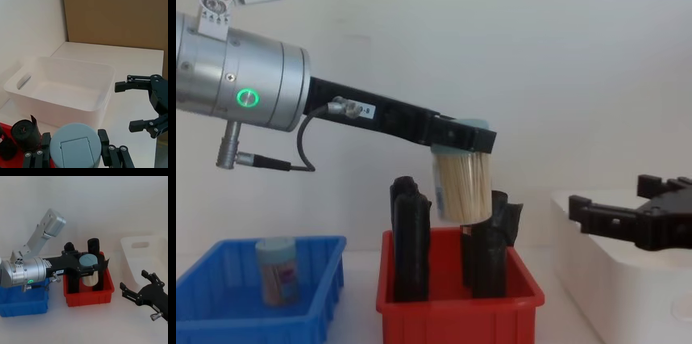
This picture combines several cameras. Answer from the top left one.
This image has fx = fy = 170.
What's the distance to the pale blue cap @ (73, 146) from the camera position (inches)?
6.5in, roughly.
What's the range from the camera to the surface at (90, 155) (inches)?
Depth: 6.3in.
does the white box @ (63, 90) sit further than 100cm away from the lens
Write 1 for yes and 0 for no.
0
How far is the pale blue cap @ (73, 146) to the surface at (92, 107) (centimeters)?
Somewhere around 38.1cm.
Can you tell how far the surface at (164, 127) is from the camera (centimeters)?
23.0cm, roughly.
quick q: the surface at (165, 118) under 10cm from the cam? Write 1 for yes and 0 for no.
0
